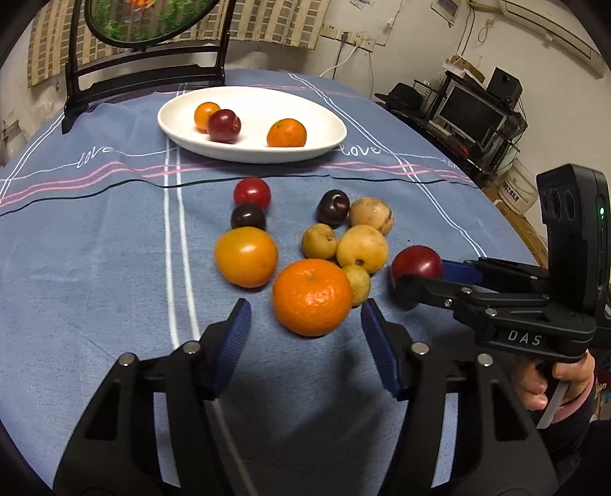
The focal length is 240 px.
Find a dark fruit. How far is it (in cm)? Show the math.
Position in the image: (334, 205)
Opposite edges: (320, 201), (347, 215)
Size in the image = √((347 − 320)² + (215 − 201)²) = 30 px
Actual size ≈ 2.5 cm
Depth = focal length × actual size ÷ size in the image = 240 × 2.5 ÷ 30 = 20.0 cm
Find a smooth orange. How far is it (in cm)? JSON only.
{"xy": [310, 293], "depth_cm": 11.7}
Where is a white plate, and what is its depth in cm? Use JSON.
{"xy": [259, 107], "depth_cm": 33.6}
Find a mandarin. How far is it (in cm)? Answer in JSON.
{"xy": [285, 133], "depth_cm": 22.2}
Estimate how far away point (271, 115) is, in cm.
32.7
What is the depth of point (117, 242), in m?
0.138
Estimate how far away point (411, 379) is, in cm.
6.3
